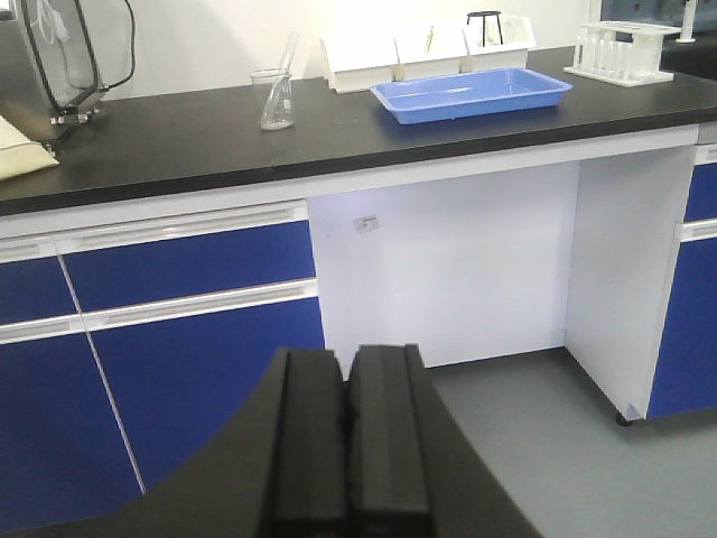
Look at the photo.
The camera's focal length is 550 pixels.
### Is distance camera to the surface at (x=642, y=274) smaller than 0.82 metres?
No

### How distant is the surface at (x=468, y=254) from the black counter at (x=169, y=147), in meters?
0.758 metres

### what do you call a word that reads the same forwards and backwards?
it's called a palindrome.

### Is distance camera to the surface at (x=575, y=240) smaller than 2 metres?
Yes

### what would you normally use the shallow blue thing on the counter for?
it's a tray, normally used for holding or carrying small items.

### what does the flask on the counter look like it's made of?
it looks like it's made of clear glass.

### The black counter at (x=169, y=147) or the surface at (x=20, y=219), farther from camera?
The black counter at (x=169, y=147)

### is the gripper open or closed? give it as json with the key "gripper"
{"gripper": "closed"}

